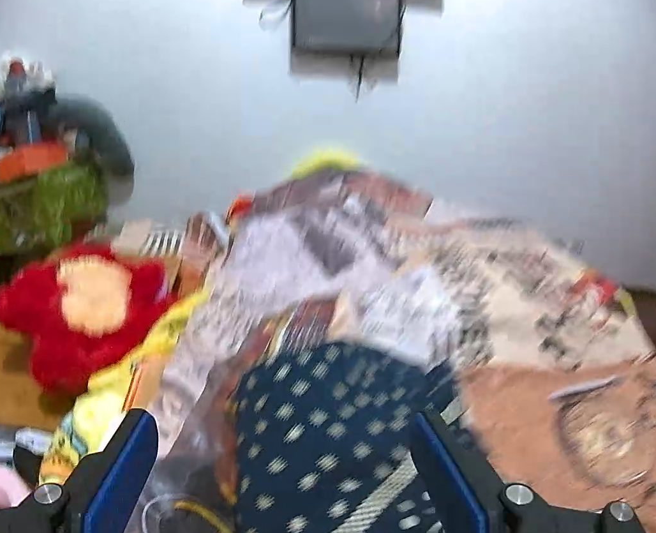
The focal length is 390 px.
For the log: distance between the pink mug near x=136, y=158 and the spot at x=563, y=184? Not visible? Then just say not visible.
not visible

Distance of the spot at x=167, y=491 relative to the spot at x=372, y=341?
Somewhere around 31.7 centimeters.

Let me know the depth of the spot at x=574, y=70.
Somewhere near 134.7 centimeters.

